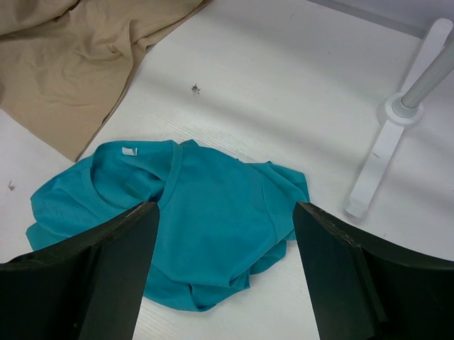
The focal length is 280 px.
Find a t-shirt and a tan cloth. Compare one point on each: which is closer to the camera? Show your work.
T-shirt: at (225, 208), depth ≈ 37.2 cm
Tan cloth: at (72, 53), depth ≈ 52.7 cm
Depths: 37.2 < 52.7
Answer: t-shirt
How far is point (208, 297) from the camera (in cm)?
36.6
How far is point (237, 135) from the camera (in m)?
0.46
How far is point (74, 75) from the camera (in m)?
0.52
